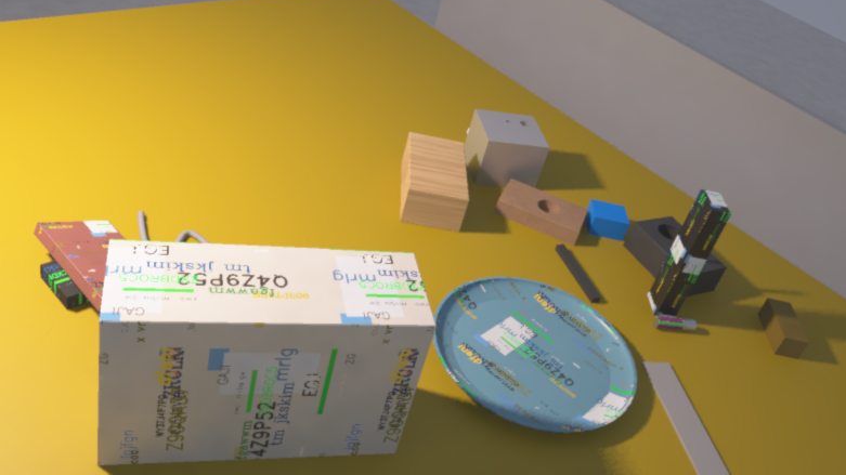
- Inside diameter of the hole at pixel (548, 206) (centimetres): 3 cm
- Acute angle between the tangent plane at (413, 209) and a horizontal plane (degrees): 90 deg
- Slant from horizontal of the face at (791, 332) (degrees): 1 deg
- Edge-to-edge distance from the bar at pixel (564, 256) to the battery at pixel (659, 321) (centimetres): 7 cm
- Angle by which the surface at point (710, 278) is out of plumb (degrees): 0 deg
